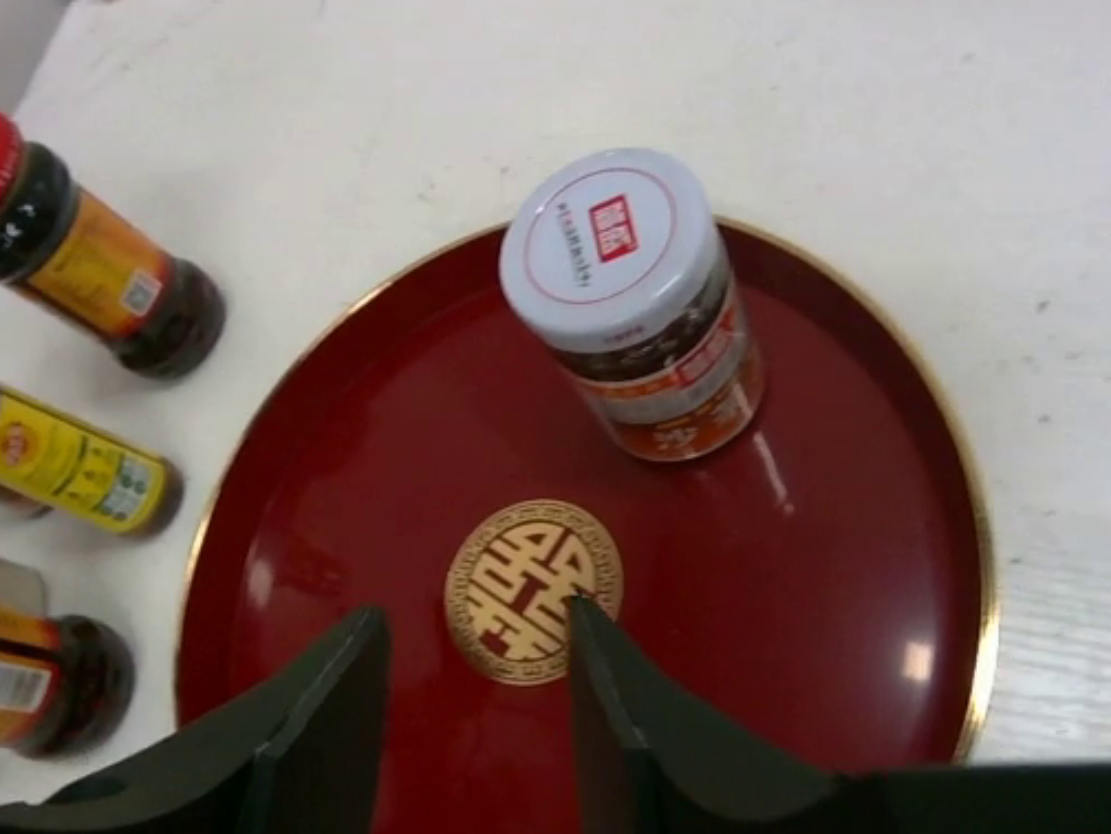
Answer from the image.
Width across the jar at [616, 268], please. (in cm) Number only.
5.7

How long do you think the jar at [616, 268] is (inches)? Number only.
4.1

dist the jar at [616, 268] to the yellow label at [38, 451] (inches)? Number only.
10.2

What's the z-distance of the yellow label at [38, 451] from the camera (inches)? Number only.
14.2

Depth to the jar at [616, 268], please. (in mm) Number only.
237

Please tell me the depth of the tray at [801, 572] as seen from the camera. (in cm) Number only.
28.3

